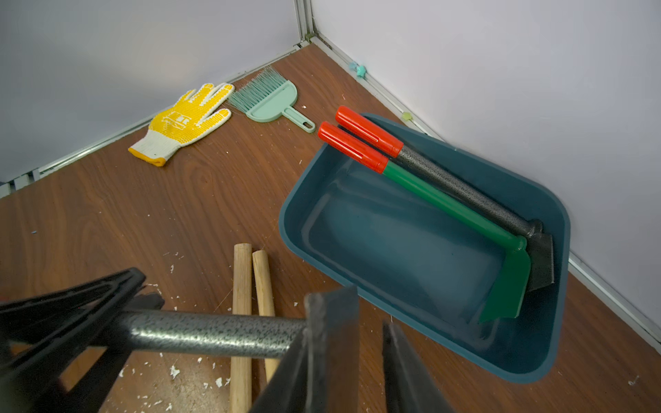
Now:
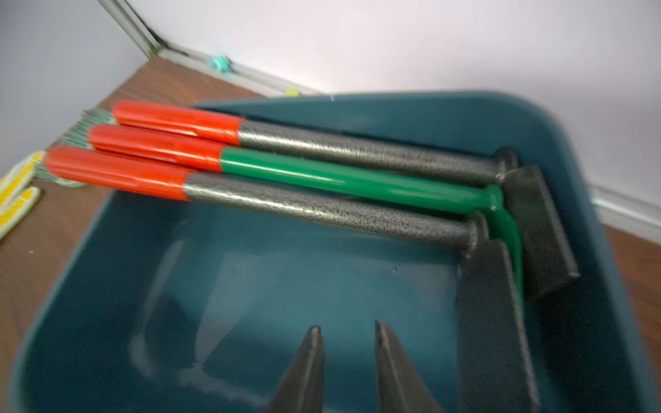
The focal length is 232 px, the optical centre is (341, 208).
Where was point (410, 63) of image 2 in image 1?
[504, 148]
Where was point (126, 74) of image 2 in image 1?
[288, 46]
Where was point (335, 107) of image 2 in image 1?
[456, 156]
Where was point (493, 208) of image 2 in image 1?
[519, 248]
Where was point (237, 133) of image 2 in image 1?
[401, 148]
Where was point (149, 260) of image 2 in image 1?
[318, 191]
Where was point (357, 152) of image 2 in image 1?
[459, 189]
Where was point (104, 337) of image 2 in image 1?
[297, 222]
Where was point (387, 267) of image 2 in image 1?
[448, 251]
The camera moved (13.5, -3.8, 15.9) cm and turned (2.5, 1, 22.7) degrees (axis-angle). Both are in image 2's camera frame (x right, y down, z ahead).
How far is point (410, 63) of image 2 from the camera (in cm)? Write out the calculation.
Match in image 1: (504, 148)
Lens distortion: small, but non-square pixels can throw off triangulation
Estimated depth ≈ 21.5 cm
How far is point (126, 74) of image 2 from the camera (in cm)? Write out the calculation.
Match in image 1: (288, 46)
Lens distortion: small, but non-square pixels can throw off triangulation
Estimated depth ≈ 44.9 cm
